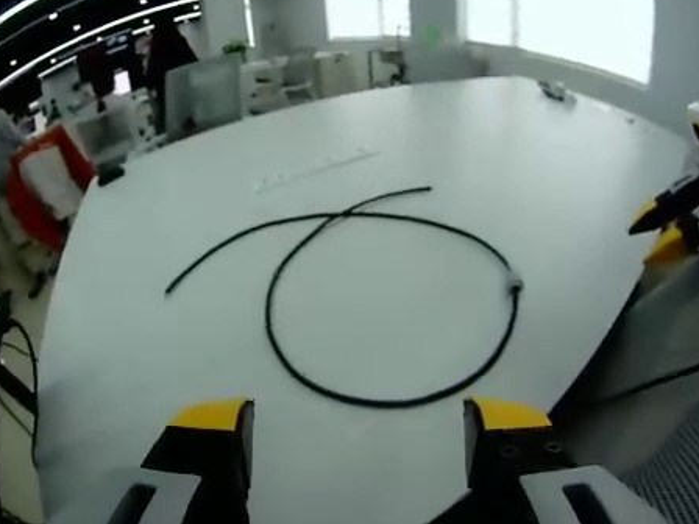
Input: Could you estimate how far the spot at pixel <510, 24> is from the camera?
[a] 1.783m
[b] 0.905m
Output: a
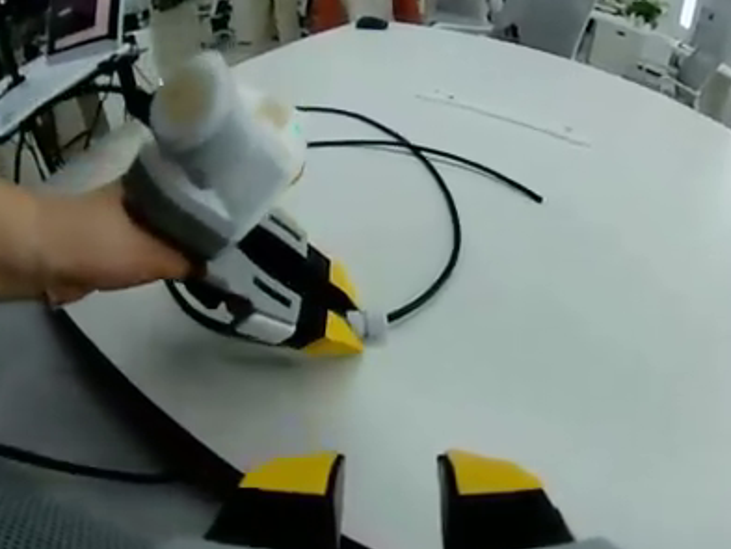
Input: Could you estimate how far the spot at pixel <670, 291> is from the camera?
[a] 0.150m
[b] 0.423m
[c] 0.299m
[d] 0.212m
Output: c
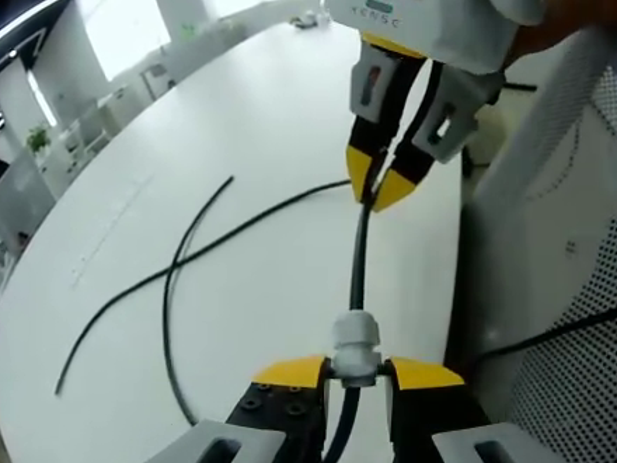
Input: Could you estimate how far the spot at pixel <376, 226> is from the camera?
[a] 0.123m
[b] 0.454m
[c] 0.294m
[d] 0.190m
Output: c
